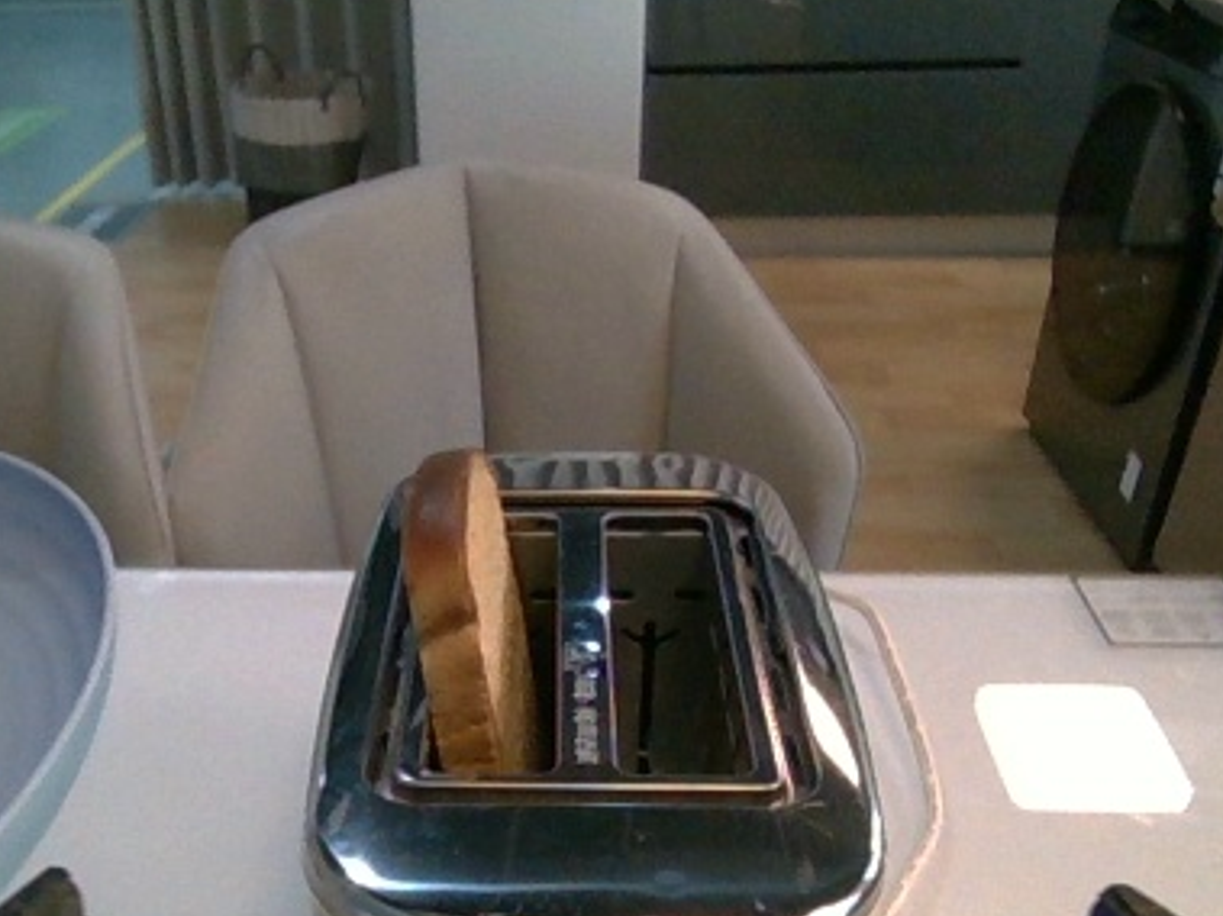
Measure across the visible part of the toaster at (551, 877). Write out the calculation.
True size ~ 14.2 cm
Edge pixels: (308, 877), (879, 877)
Size in the image = 879 - 308 = 571 px
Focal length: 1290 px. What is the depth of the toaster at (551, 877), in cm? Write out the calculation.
Distance = focal length * true size / size in the image = 1290 * 14.2 / 571 = 32.1 cm
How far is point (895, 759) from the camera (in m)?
0.63
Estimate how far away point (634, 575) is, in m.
0.47
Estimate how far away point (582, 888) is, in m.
0.31
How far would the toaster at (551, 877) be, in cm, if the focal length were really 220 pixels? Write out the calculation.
Distance = focal length * true size / size in the image = 220 * 14.2 / 571 = 5.5 cm
